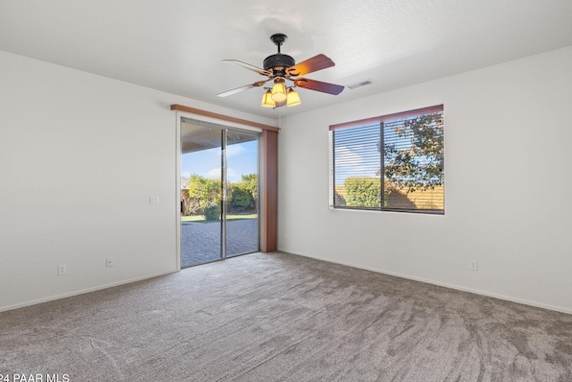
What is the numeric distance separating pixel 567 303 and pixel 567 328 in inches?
18.9

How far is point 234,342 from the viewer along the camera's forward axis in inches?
93.0

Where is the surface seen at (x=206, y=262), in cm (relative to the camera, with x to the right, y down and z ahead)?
(-131, 118, 475)

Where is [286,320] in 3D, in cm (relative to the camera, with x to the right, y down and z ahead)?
(1, 122, 275)

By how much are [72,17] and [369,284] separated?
412 centimetres

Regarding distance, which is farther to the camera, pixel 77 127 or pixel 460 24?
pixel 77 127

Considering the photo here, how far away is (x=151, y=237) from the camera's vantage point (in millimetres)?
4087

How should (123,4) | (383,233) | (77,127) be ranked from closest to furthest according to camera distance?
(123,4) < (77,127) < (383,233)

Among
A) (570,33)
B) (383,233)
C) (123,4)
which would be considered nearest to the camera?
(123,4)

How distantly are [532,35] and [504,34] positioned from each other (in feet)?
0.89

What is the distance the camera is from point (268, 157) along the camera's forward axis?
5.56 meters

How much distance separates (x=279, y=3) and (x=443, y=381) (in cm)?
287

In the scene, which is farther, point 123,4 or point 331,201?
point 331,201

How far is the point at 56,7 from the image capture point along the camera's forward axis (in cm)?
223

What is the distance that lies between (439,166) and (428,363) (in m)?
2.58

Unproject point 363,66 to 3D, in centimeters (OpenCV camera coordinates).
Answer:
(89, -143, 337)

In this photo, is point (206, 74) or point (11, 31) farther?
point (206, 74)

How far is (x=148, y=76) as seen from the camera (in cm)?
360

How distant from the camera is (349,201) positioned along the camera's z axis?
486 cm

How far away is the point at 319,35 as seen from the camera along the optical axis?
2.67 m

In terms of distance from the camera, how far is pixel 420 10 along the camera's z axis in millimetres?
2320

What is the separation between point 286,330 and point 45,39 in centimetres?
350

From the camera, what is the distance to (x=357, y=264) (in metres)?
4.60
